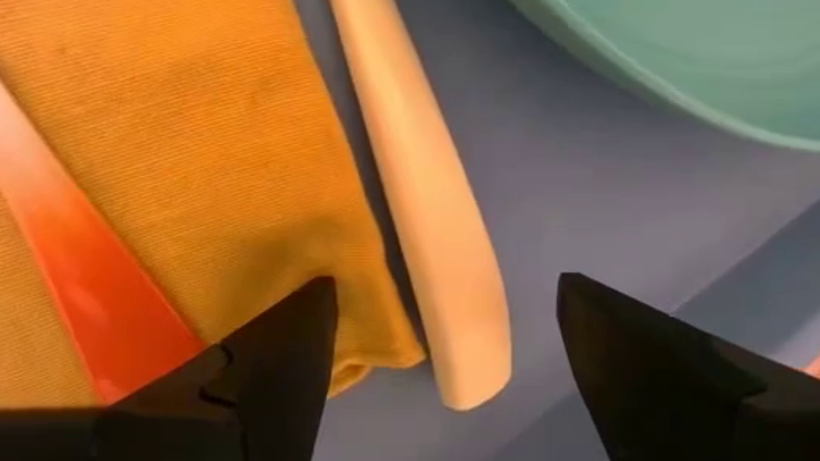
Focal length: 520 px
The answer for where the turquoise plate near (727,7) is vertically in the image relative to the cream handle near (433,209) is up.
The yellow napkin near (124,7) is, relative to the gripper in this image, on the left.
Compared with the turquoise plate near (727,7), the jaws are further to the left in the image.
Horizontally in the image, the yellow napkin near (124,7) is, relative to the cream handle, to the left.
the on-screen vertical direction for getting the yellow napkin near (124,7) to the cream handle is down
